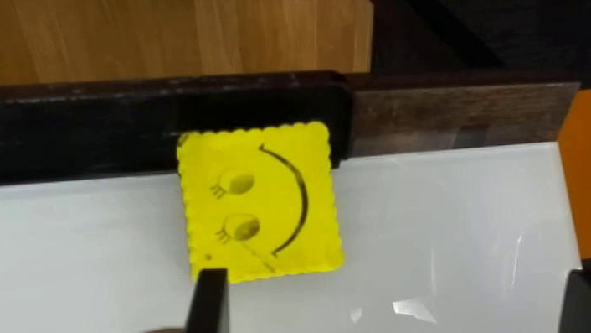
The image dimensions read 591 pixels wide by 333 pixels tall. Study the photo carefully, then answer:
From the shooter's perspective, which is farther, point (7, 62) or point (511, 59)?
point (511, 59)

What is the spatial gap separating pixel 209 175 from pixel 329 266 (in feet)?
0.164

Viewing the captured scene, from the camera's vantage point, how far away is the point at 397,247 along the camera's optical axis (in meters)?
0.232

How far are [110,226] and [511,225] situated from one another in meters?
0.153

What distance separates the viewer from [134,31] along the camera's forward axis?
1.325 ft

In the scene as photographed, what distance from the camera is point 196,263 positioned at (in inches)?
7.72

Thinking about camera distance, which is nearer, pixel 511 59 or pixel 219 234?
pixel 219 234

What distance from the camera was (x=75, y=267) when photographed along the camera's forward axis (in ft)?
0.697

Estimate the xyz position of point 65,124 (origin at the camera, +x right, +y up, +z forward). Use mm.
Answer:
(-78, 14, 209)

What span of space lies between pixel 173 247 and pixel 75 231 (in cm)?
3.5

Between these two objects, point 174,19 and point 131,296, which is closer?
point 131,296

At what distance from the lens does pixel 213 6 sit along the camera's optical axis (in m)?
0.404

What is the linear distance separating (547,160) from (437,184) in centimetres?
4.8

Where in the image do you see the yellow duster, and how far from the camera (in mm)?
[264, 205], 202 mm

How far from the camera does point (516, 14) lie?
140.3 centimetres

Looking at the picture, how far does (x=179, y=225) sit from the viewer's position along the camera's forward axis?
0.730 feet

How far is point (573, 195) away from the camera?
1803mm

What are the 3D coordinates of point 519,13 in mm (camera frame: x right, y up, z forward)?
(494, 334, 1401)
